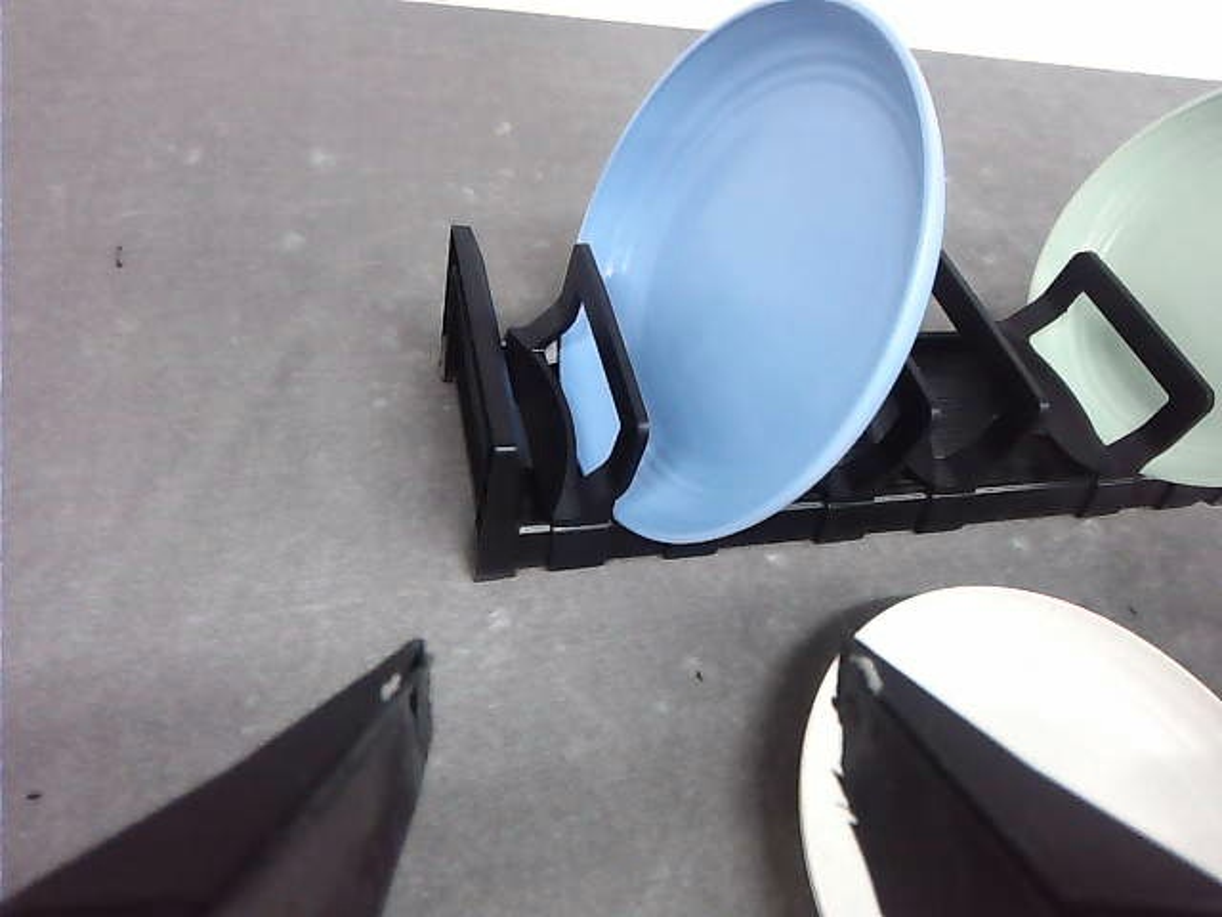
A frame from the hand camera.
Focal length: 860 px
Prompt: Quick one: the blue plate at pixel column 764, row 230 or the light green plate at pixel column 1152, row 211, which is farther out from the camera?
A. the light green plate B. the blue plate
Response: A. the light green plate

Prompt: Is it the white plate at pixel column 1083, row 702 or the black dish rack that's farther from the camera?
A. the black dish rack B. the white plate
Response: A. the black dish rack

